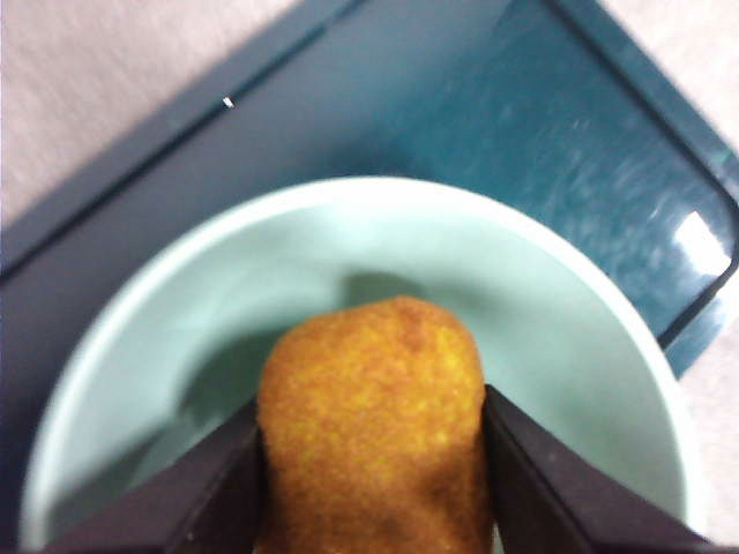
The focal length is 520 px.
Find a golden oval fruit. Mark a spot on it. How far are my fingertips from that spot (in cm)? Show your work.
Where the fingertips would meet: at (382, 403), depth ≈ 12.3 cm
Golden oval fruit: at (371, 427), depth ≈ 9.1 cm
Forward = object depth − fingertip depth = 9.1 − 12.3 = -3.2 cm
Right of the fingertips ≈ -0.2 cm
Down from the fingertips ≈ -0.4 cm
Total distance = √(forward² + right² + down²) = √((-3.2)² + (-0.2)² + (-0.4)²) = 3.2 cm
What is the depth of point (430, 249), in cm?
12.8
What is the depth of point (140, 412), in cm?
11.8
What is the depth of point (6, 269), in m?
0.144
